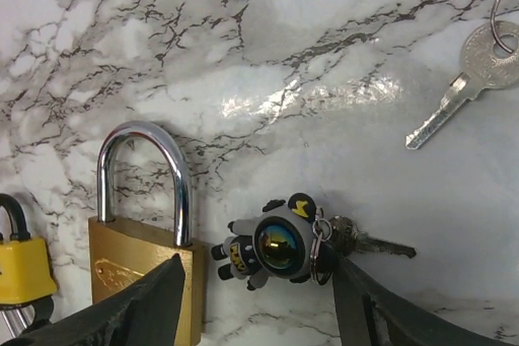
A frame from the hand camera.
### In this frame, does nudging the gripper right put more distance between it and the yellow padlock at pixel 10,270? Answer yes or no.
Yes.

### which side of the image does the brass padlock at pixel 127,248 need to move toward to line up with the gripper?
right

